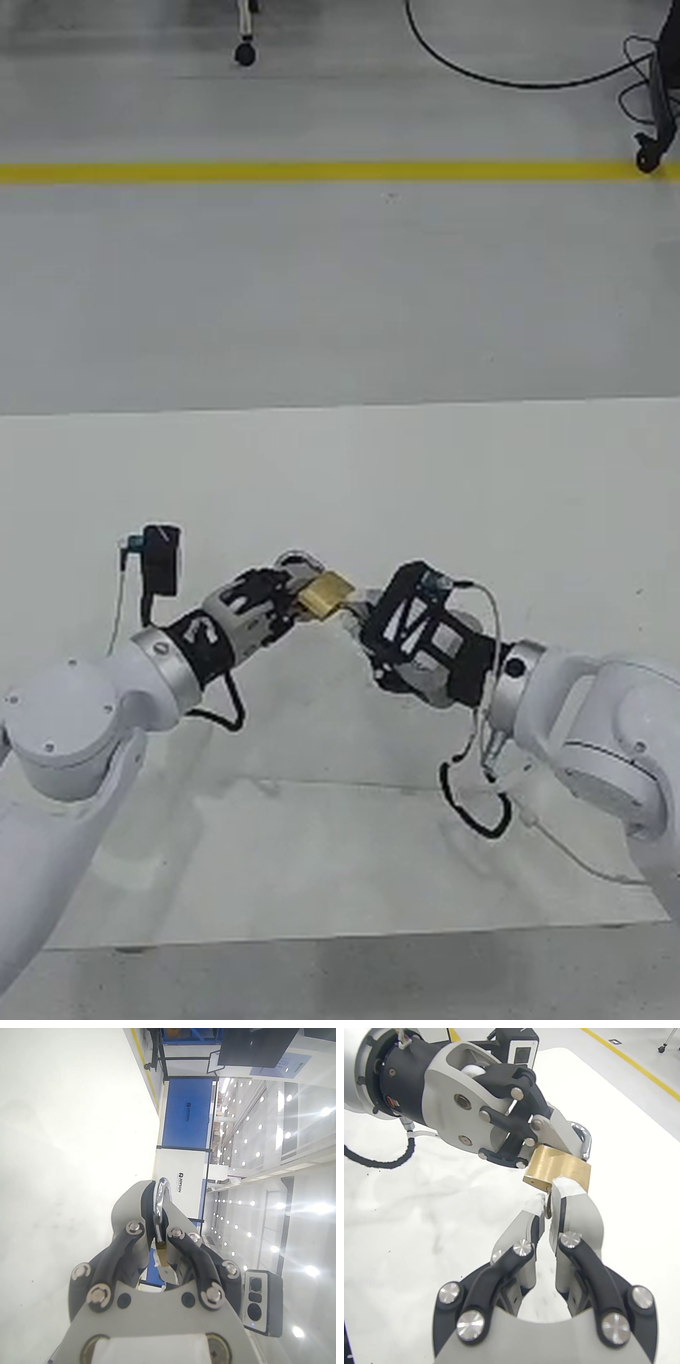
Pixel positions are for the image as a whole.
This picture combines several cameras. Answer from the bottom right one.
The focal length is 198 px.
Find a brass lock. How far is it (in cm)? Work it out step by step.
Pixel: (557, 1170)
Edge pixels: (529, 1163), (589, 1184)
Apparent size = sqrt((589 - 529)^2 + (1184 - 1163)^2) = 64 px
Real size ≈ 4.5 cm
Depth = focal length * real size / apparent size = 198 * 4.5 / 64 = 13.9 cm
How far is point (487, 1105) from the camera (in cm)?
12.0
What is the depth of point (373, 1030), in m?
0.112
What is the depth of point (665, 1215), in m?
0.302
